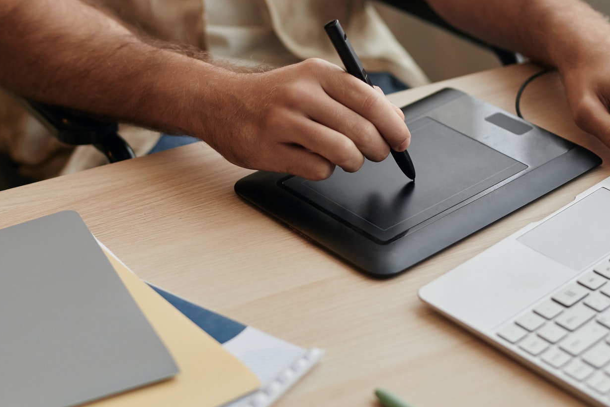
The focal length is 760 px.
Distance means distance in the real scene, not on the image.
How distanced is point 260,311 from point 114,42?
0.42 m

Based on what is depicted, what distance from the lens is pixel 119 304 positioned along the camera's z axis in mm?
516

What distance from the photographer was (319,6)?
1163 mm

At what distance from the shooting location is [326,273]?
56 cm

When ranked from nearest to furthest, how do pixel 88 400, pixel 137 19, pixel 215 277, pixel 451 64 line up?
pixel 88 400, pixel 215 277, pixel 137 19, pixel 451 64

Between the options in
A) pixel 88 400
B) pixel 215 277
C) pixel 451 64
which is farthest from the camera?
pixel 451 64

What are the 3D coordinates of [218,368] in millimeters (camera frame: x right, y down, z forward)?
(-54, 102, 473)

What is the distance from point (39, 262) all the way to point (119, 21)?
435 millimetres

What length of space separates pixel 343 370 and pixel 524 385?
0.36 feet

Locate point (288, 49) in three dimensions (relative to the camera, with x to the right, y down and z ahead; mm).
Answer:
(-24, -227, 1117)

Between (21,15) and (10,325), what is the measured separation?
48 cm

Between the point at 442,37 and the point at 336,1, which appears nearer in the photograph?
the point at 336,1

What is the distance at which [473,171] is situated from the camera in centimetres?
65

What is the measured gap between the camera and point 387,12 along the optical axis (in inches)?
89.7

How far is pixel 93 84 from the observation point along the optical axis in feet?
2.63

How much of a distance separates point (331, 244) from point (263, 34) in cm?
63

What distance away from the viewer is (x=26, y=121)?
1.02m

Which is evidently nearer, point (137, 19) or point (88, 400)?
point (88, 400)

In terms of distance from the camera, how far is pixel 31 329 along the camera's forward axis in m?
0.49

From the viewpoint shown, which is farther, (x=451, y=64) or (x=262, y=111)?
(x=451, y=64)

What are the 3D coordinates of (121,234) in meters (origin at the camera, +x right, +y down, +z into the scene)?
(-0.15, 0.03, 0.61)

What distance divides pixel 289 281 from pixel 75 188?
0.23 m

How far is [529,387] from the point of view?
0.46 m
